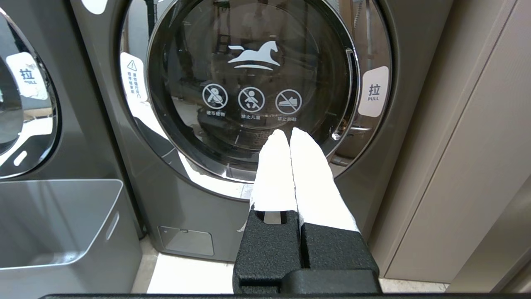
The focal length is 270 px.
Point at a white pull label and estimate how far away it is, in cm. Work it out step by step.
Position in the image: (375, 76)
Endpoints: (370, 116), (377, 68)
Apparent size = sqrt((377 - 370)**2 + (116 - 68)**2) = 49 px
Physical size ~ 9.3 cm
Depth = focal length * physical size / apparent size = 270 * 9.3 / 49 = 51.2 cm
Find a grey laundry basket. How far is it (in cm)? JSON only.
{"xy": [71, 252], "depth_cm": 86.4}
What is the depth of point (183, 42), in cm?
49.9
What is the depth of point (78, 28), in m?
0.553
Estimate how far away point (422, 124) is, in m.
0.572
